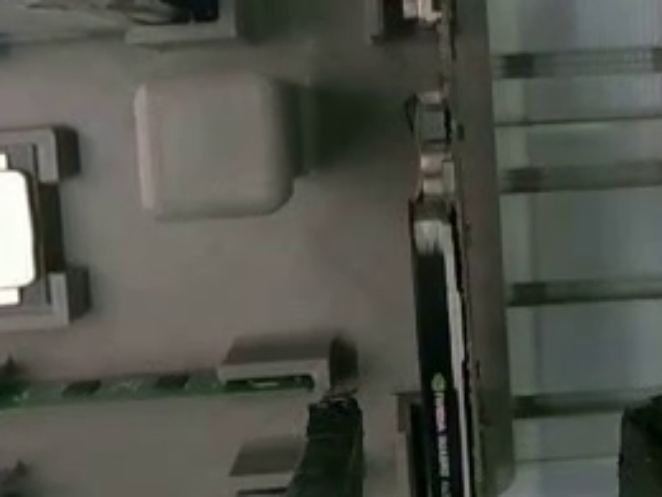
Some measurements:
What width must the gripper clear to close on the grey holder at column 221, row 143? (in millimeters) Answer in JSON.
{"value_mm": 30}
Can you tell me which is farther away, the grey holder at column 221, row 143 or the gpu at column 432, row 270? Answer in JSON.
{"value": "gpu"}
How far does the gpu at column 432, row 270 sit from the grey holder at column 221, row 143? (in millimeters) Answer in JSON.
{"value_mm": 87}
